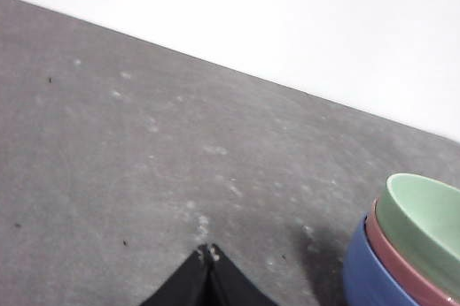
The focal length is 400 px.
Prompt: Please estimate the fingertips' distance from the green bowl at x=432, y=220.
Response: around 29.6 cm

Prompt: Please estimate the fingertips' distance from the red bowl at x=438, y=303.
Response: around 18.0 cm

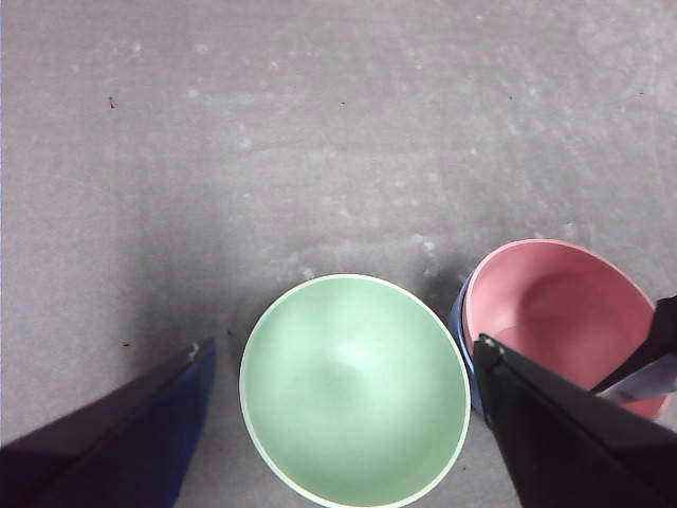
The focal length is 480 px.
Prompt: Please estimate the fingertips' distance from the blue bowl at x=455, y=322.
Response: around 24.1 cm

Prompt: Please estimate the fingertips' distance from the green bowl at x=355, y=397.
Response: around 25.0 cm

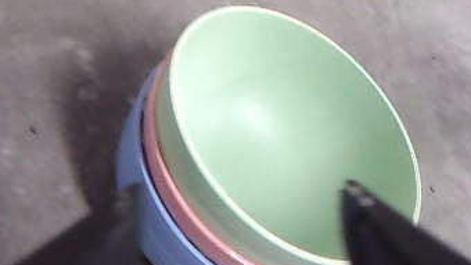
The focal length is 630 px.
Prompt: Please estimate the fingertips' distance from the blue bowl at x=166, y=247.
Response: around 17.4 cm

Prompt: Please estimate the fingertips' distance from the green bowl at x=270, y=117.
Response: around 26.9 cm

